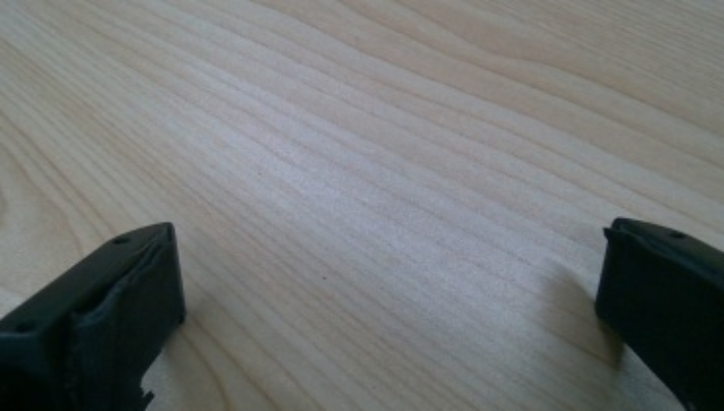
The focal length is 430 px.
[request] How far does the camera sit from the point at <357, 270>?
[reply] 0.121m
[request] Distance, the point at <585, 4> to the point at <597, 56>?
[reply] 0.025m
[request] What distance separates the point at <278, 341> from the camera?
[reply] 0.113m
